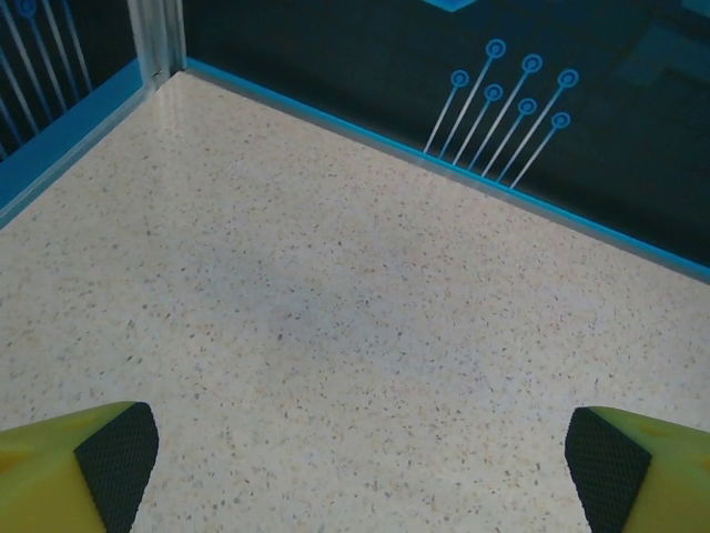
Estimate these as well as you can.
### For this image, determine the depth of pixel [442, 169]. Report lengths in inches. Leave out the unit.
19.4

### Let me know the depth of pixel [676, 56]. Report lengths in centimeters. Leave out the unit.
36.8

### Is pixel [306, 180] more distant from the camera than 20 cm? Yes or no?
yes

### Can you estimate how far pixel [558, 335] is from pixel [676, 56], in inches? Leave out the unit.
10.3

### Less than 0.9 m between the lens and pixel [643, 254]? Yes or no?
yes

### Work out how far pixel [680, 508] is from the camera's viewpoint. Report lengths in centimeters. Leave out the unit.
6.2

